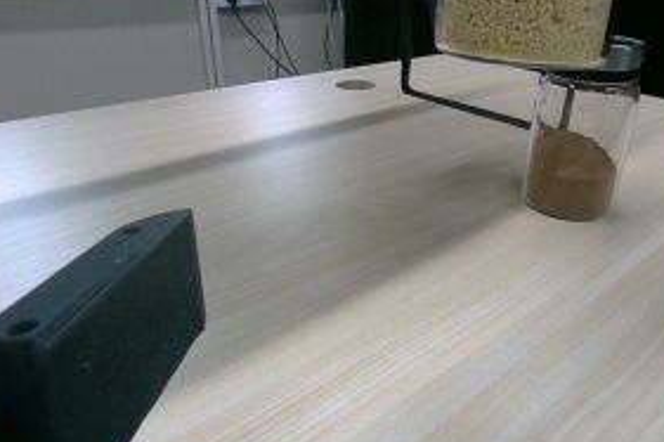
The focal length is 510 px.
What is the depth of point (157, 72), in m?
1.60
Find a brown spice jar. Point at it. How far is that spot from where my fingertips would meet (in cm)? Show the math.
Where the fingertips would meet: at (447, 221), depth ≈ 11.4 cm
Brown spice jar: at (573, 169), depth ≈ 30.9 cm
Forward = object depth - fingertip depth = 30.9 - 11.4 = 19.5 cm
Right of the fingertips ≈ 9.2 cm
Down from the fingertips ≈ -1.8 cm
Distance = √(forward² + right² + down²) = √(19.5² + 9.2² + (-1.8)²) = 21.6 cm
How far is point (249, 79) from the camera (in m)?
1.81
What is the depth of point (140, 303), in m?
0.06
